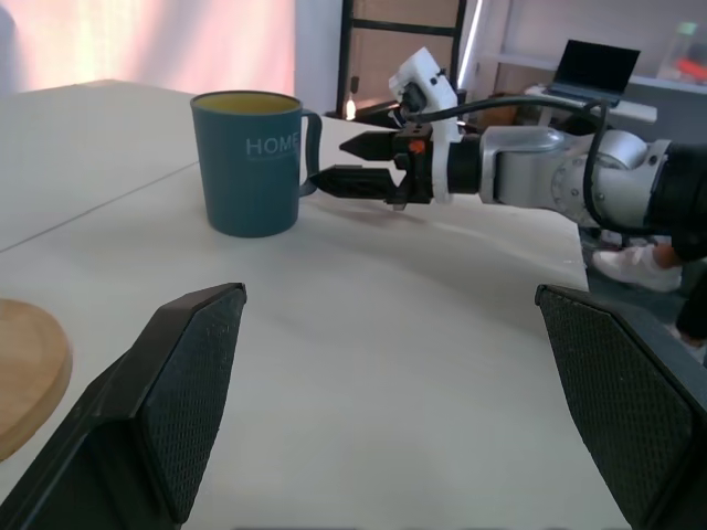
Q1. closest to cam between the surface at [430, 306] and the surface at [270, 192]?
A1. the surface at [430, 306]

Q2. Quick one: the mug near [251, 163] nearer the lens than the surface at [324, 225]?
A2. yes

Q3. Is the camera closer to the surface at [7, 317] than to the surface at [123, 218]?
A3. yes

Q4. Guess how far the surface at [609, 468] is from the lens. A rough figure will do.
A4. 7 cm

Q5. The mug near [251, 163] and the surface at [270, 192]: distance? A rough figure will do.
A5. 3 cm

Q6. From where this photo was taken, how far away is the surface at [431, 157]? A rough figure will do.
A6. 35 cm

